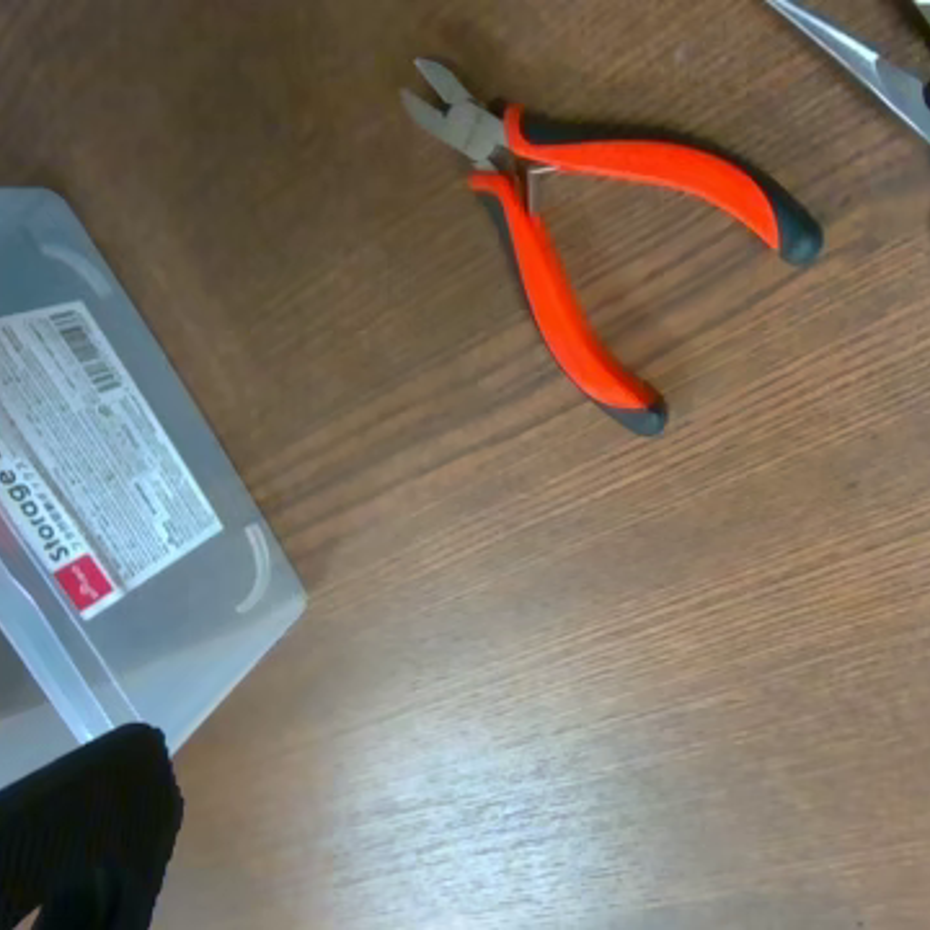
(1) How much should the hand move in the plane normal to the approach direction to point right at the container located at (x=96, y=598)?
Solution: Left by 12.5 centimeters / down by 5.1 centimeters.
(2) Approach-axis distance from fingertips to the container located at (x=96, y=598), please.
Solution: 10.9 centimeters.
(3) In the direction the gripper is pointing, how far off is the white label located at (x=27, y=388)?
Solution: 14.0 centimeters.
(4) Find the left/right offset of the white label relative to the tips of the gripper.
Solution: Left by 14.9 centimeters.
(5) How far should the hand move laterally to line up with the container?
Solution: Left by 12.5 centimeters.
